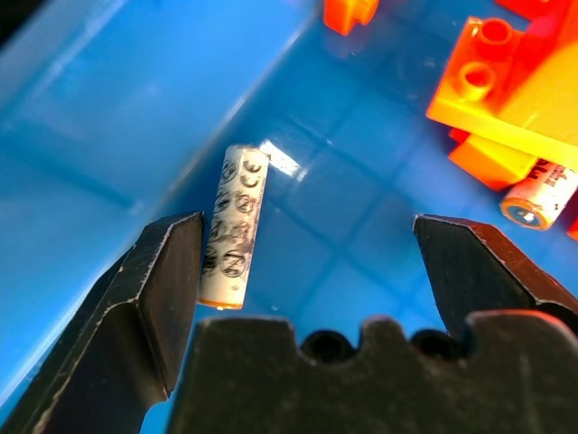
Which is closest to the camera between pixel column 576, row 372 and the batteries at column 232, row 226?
pixel column 576, row 372

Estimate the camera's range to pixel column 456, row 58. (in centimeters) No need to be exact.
10

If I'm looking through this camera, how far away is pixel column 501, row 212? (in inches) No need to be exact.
5

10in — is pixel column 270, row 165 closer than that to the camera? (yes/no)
Yes

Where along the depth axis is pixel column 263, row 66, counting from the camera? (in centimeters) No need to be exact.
12

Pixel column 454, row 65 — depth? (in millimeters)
101

